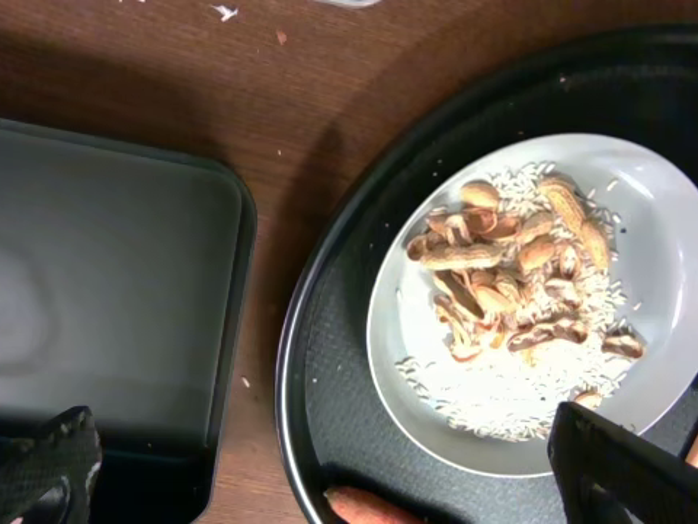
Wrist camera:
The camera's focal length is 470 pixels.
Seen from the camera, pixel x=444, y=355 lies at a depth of 258mm.
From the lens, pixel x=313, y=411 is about 262mm away.
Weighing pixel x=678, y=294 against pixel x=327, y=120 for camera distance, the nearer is pixel x=327, y=120.
